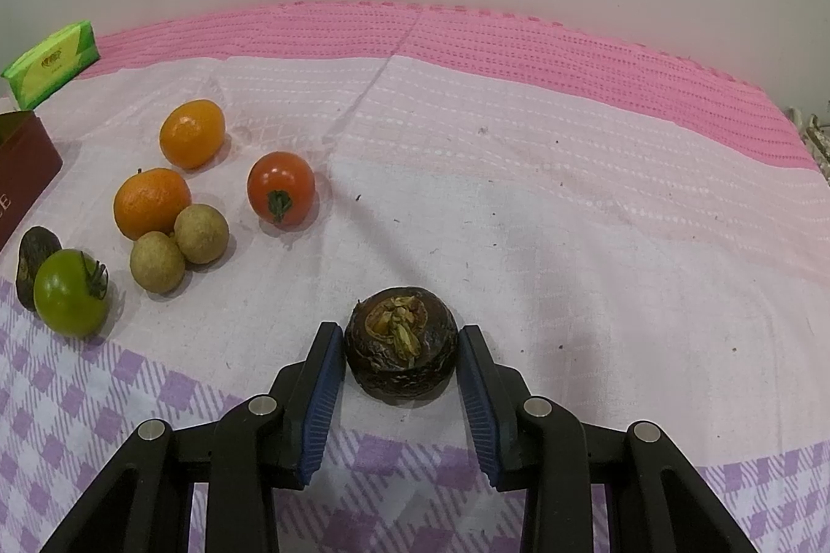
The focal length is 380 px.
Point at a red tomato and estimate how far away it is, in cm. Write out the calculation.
Location: (281, 188)
Opposite edges: (281, 151), (281, 227)
Apparent size = 227 - 151 = 76 px
Physical size ≈ 3.1 cm
Distance = focal length * physical size / apparent size = 380 * 3.1 / 76 = 15.5 cm
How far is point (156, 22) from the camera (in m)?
0.397
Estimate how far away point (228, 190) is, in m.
0.176
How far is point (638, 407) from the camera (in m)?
0.107
